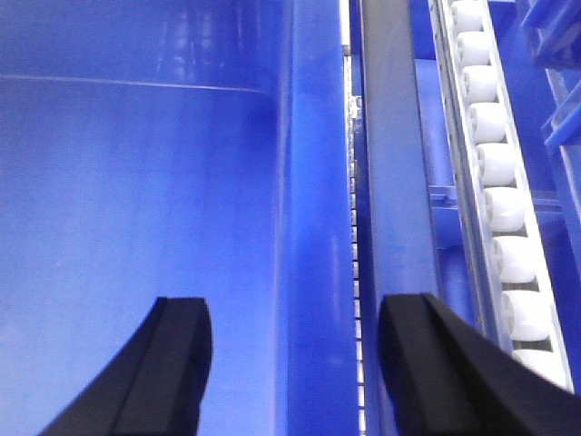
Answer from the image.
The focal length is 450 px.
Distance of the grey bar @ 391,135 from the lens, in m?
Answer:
about 0.278 m
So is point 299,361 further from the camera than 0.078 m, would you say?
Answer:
yep
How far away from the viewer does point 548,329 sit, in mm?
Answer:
about 282 mm
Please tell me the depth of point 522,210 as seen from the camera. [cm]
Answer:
about 31.7 cm
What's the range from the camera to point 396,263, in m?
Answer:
about 0.243 m
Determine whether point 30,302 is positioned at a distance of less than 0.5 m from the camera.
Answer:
yep
